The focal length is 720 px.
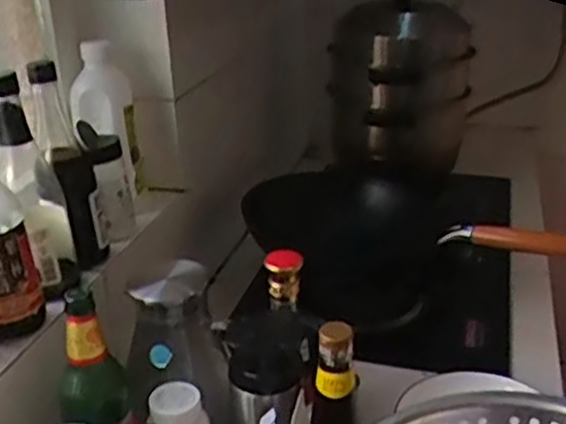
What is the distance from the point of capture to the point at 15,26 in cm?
93.2

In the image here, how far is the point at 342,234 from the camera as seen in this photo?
3.704 ft

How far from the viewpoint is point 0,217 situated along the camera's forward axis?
71.1 centimetres

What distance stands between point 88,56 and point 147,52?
8.1cm

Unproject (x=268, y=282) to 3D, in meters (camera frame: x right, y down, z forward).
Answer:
(-0.016, 0.079, 0.806)

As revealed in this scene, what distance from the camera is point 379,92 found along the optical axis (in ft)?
4.299

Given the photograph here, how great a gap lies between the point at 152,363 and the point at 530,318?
2.114ft

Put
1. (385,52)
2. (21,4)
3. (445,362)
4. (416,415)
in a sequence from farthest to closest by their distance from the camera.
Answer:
(385,52) → (445,362) → (21,4) → (416,415)

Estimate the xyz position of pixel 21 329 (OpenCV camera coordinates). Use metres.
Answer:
(-0.267, 0.120, 0.735)

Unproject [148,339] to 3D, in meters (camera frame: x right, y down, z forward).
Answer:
(-0.148, 0.141, 0.794)

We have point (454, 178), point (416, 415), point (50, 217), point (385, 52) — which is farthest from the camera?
point (454, 178)

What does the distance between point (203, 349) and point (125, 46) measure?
1.425 feet

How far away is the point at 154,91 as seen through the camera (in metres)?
1.005

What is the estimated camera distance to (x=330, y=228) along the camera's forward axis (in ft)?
3.707

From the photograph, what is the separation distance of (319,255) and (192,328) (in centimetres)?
36.2

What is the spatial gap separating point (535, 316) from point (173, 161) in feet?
2.024

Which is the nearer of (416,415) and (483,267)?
(416,415)

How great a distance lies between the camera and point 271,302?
815 mm

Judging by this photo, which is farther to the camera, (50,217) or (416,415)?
(50,217)

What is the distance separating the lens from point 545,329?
1162mm

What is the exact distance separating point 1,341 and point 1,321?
0.065 ft

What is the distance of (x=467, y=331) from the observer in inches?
39.49

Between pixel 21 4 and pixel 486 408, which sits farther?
pixel 21 4
